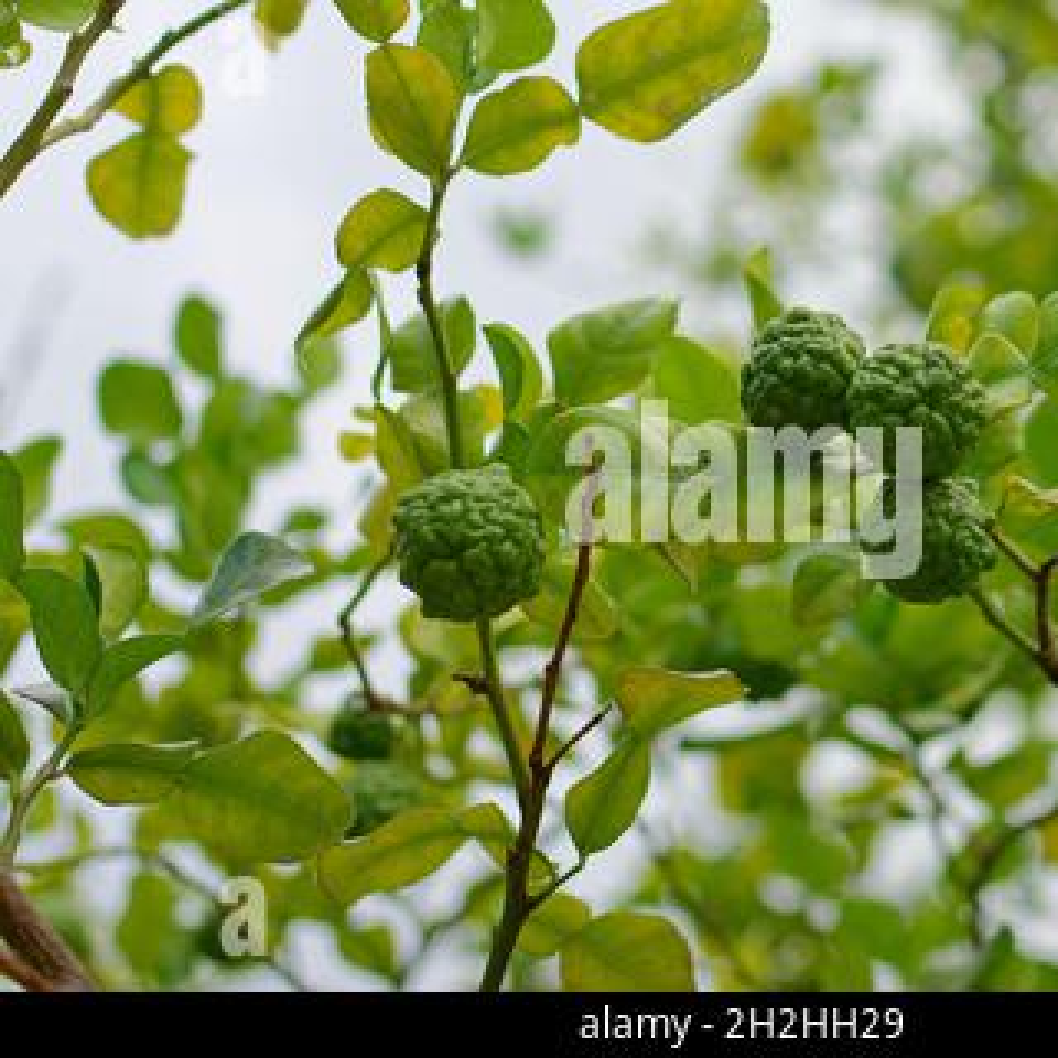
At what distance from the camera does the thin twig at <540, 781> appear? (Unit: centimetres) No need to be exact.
97
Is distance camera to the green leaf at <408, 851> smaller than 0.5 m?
no
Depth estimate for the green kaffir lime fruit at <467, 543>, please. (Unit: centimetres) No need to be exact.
94
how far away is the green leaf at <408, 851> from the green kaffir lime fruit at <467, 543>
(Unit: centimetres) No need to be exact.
13
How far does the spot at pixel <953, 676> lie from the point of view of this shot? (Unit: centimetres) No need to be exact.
130
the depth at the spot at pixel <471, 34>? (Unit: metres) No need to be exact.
1.02
